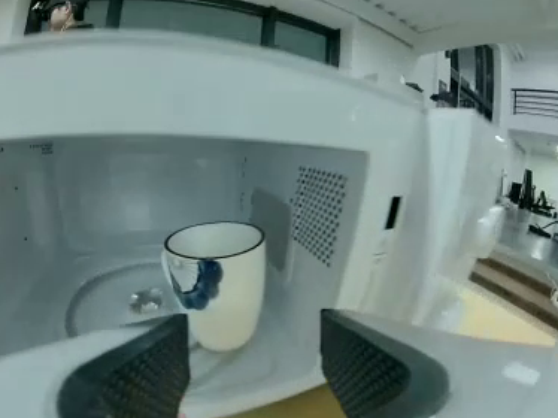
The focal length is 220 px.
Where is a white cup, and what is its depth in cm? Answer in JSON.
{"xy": [212, 264], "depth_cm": 13.5}
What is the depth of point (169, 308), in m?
0.221
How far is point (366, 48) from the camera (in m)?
2.138
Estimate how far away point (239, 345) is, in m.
0.175
